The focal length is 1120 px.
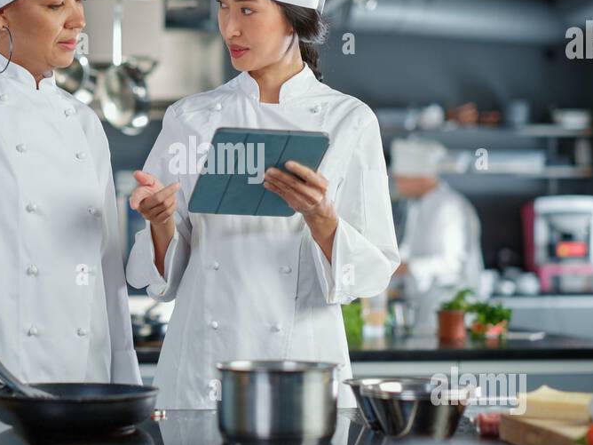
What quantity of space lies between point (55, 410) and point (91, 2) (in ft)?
12.7

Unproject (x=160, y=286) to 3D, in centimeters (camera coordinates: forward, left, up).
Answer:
(218, 27, -13)

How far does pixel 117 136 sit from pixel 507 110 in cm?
286

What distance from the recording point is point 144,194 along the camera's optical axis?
1945mm

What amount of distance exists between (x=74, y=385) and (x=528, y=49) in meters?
7.53

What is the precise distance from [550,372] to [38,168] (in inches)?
93.0

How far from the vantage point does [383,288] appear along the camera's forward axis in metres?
2.15

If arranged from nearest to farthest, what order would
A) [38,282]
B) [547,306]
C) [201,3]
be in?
[38,282], [201,3], [547,306]

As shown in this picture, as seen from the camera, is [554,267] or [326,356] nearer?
[326,356]

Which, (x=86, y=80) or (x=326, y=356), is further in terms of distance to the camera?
(x=86, y=80)

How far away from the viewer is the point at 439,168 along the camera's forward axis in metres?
7.74

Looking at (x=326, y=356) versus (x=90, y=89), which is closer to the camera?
(x=326, y=356)

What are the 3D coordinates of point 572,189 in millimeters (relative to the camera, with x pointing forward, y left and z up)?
(8637, -2084, 251)

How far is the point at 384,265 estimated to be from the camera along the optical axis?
2.11 metres

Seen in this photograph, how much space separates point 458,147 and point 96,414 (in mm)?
7011

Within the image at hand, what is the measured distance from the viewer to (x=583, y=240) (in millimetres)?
7948

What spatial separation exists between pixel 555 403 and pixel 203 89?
5482 mm

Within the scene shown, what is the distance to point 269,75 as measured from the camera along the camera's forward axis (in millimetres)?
2327

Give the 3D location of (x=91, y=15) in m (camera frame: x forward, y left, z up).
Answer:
(5.15, 0.95, 0.97)

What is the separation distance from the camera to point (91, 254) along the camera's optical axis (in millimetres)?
2152

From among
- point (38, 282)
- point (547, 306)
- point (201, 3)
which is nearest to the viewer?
point (38, 282)

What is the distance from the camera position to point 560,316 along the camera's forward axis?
306 inches

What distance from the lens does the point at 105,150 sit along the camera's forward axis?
2.27 m
